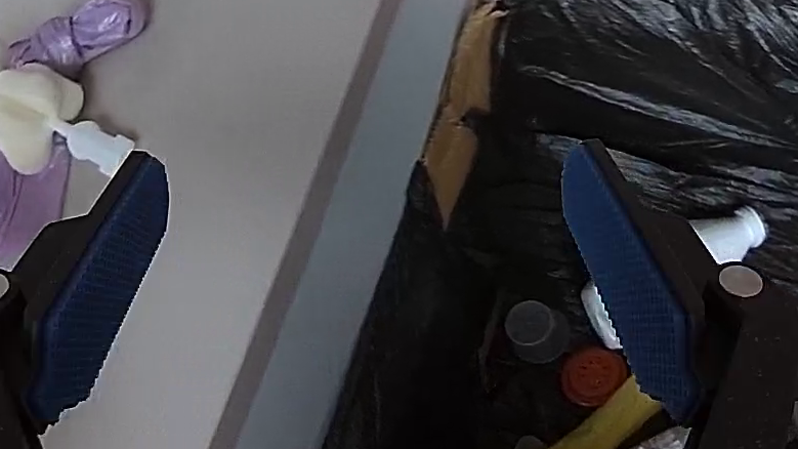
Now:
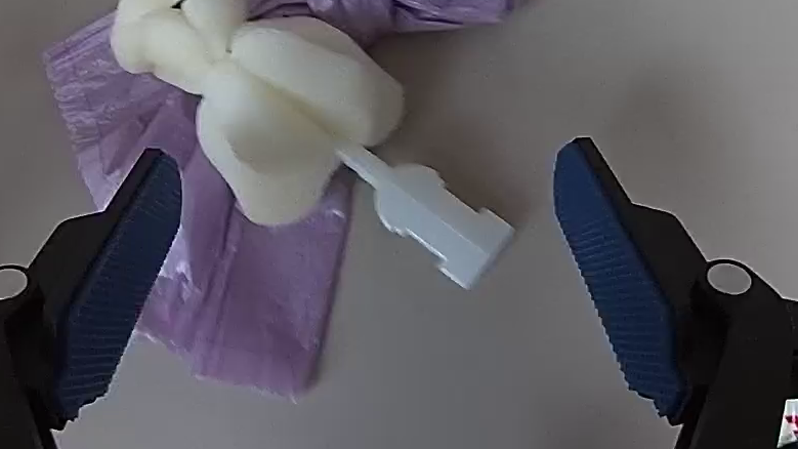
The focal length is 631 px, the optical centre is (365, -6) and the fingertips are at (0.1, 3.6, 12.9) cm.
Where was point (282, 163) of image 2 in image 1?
[20, 135]
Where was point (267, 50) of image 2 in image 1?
[2, 82]
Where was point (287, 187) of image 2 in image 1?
[30, 149]
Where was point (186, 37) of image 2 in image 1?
out of view
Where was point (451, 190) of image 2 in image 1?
[101, 129]
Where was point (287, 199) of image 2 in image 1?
[33, 156]
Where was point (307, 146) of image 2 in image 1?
[32, 124]
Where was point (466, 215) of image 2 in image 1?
[108, 140]
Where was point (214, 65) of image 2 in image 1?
out of view
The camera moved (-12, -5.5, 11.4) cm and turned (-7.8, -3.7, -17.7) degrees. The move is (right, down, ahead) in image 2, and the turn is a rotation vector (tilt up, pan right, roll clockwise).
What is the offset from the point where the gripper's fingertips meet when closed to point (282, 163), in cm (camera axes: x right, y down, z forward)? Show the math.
In image 1: (20, 135)
Lens distortion: too large to triangulate
Estimated depth ≈ 13.5 cm
Right of the camera = (x - centre x) × depth / focal length = (282 - 365) × 13.5 / 631 = -1.8 cm
Down from the camera = (y - centre y) × depth / focal length = (163 - (-6)) × 13.5 / 631 = 3.6 cm
Offset = (right, down, depth) - fingertips = (-1.8, 3.6, 13.5) - (0.1, 3.6, 12.9) = (-1.9, 0.0, 0.6) cm
Would the fingertips close on that exact spot? maybe
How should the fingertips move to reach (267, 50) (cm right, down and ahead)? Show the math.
In image 1: (2, 82)
Lens distortion: too large to triangulate
Estimated depth ≈ 13.7 cm
Right of the camera = (x - centre x) × depth / focal length = (267 - 365) × 13.7 / 631 = -2.1 cm
Down from the camera = (y - centre y) × depth / focal length = (50 - (-6)) × 13.7 / 631 = 1.2 cm
Offset = (right, down, depth) - fingertips = (-2.1, 1.2, 13.7) - (0.1, 3.6, 12.9) = (-2.2, -2.4, 0.8) cm
Would the fingertips close on that exact spot? no
